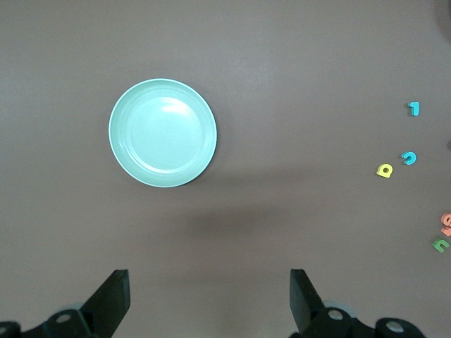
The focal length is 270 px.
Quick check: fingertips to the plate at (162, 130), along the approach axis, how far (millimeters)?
362
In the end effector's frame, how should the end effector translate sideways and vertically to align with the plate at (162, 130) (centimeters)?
left 11.3 / up 10.9
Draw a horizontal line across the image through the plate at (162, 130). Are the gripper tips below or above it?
below
